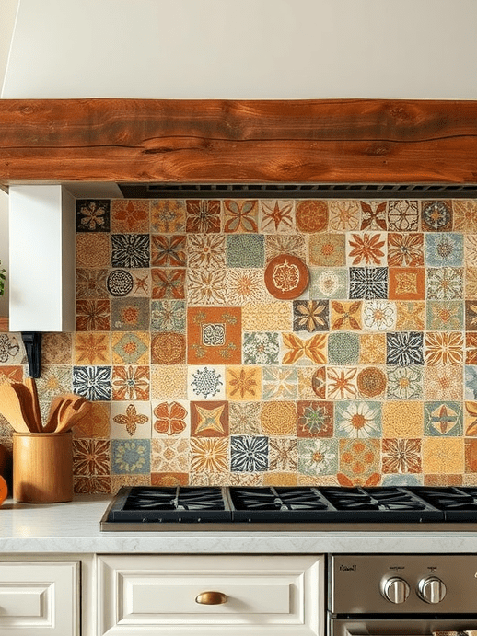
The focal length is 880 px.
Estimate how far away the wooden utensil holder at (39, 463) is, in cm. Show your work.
Edges: (43, 432), (43, 503)
Physical size ≈ 20.3 cm
Size in pixels = 503 − 432 = 71 px
Depth = focal length × physical size ÷ size in pixels = 880 × 20.3 ÷ 71 = 251.6 cm
